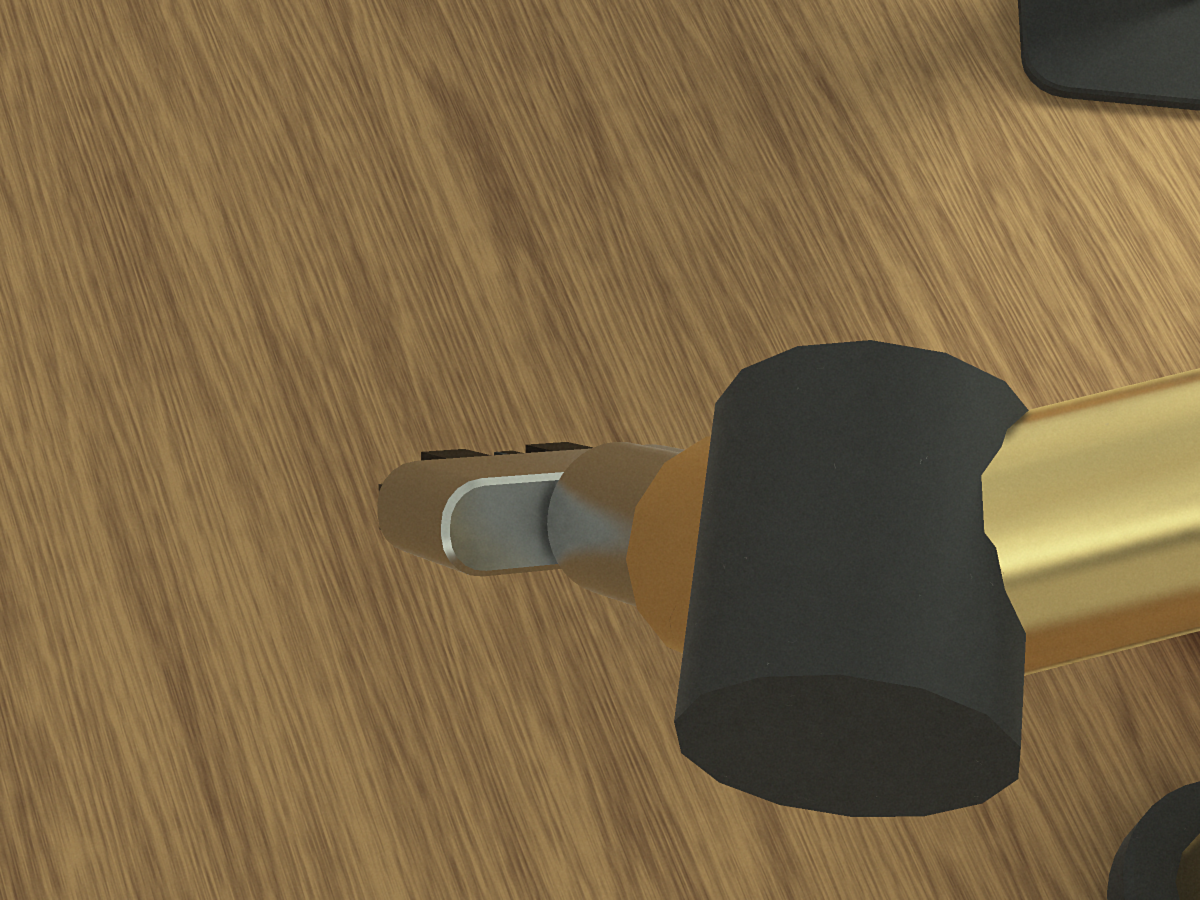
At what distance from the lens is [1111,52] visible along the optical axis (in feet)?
4.516

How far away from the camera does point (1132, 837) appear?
3.615ft

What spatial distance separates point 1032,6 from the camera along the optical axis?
4.557 feet

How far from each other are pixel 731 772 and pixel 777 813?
20.61 inches

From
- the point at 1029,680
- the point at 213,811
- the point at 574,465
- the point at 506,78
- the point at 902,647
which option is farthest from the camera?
the point at 506,78

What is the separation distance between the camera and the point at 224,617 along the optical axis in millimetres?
1151

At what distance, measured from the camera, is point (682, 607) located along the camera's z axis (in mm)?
637

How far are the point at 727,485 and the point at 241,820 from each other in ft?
1.849

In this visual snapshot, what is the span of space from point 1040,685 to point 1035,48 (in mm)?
416

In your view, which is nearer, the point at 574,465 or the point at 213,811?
the point at 574,465

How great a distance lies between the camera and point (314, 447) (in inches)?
47.41

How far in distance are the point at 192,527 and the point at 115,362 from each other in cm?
10.9

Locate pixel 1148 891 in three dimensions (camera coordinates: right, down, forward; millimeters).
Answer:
(261, 210, 1086)

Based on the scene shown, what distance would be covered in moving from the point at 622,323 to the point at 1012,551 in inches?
27.14

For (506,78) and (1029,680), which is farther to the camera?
(506,78)

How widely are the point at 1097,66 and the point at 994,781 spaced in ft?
2.823

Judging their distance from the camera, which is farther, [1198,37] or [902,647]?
[1198,37]

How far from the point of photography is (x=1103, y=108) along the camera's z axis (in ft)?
4.486

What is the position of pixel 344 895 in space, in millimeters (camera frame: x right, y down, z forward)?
(-122, 212, 1085)

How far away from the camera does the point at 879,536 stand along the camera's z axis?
0.572 meters

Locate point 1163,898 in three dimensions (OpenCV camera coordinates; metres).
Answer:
(0.268, 0.213, 1.084)

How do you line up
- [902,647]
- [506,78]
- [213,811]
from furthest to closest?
[506,78], [213,811], [902,647]

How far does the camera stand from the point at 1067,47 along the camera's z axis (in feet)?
4.512
